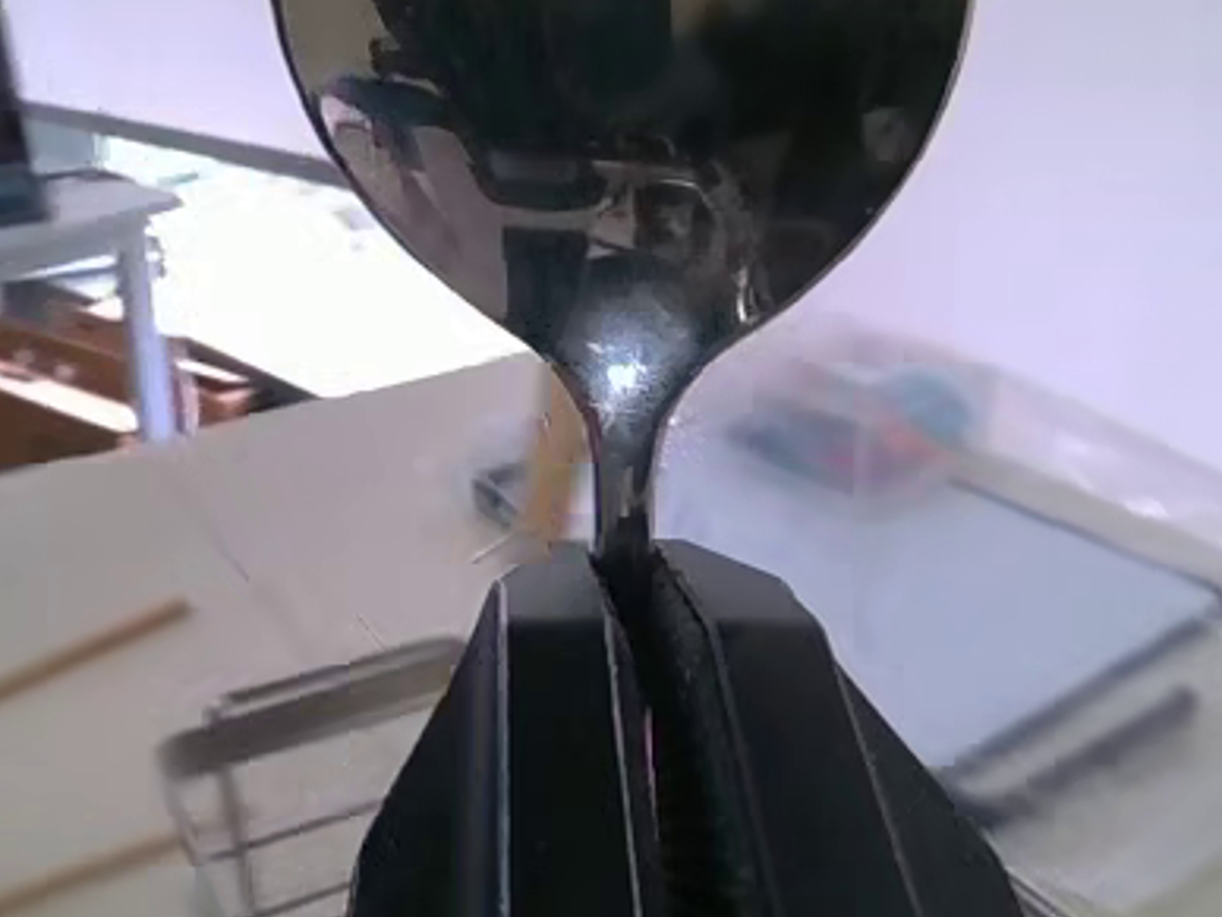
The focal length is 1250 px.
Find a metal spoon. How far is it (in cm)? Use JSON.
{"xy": [656, 48], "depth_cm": 9.7}
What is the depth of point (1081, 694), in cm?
48.4
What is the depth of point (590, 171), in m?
0.101
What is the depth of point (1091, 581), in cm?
55.4
